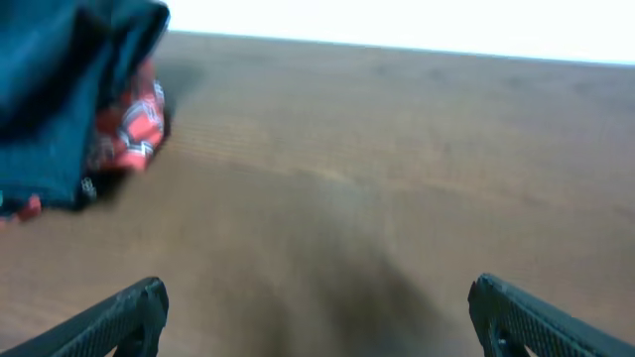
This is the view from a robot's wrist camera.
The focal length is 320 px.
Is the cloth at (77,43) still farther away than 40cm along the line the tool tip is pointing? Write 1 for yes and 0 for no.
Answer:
0
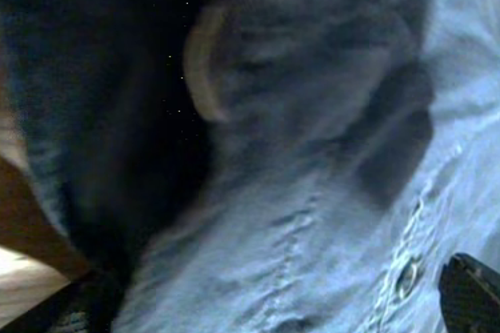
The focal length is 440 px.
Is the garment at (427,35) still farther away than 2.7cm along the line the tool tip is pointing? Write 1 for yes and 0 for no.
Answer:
1
